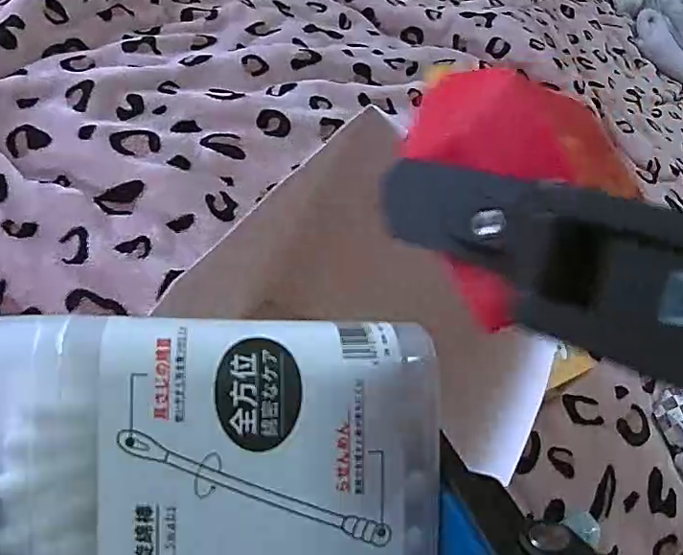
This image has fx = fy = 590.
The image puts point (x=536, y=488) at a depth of 35.8 centimeters.
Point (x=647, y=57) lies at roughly 94.2 centimeters from the camera.
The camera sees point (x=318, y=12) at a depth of 63.1 centimeters.
